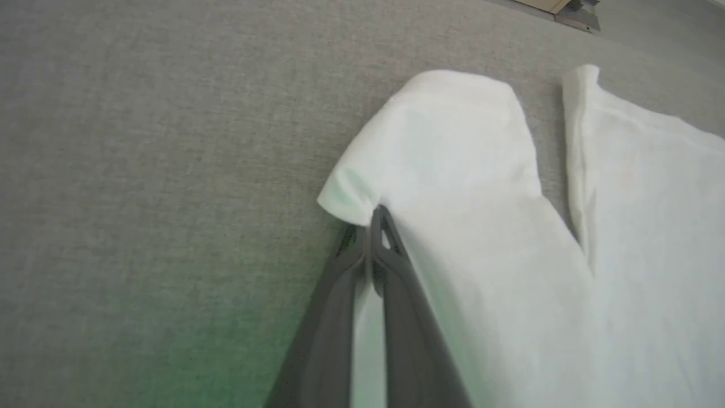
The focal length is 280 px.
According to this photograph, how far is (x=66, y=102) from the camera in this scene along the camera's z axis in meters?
0.09

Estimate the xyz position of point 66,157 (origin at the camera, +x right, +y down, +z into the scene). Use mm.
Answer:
(-101, -12, 91)

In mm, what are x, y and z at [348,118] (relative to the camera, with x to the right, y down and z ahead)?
(-5, -31, 115)

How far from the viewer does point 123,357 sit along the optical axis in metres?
0.09

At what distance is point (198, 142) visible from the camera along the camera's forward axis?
3.96 inches

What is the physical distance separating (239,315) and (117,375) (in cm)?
4.2

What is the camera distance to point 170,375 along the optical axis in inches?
3.44

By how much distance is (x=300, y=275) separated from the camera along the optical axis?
0.10 m

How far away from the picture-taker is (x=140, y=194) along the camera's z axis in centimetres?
9.3

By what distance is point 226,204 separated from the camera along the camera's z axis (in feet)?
0.32

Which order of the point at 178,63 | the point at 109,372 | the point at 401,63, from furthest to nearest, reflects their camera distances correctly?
the point at 401,63
the point at 178,63
the point at 109,372

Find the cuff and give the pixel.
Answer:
[453,96]

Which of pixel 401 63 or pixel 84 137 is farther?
pixel 401 63

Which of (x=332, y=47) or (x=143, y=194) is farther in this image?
(x=332, y=47)

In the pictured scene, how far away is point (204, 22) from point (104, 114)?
0.05 metres

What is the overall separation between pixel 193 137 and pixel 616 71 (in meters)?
0.23

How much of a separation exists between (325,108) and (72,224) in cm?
9.6

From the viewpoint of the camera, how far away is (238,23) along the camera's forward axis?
0.373 ft
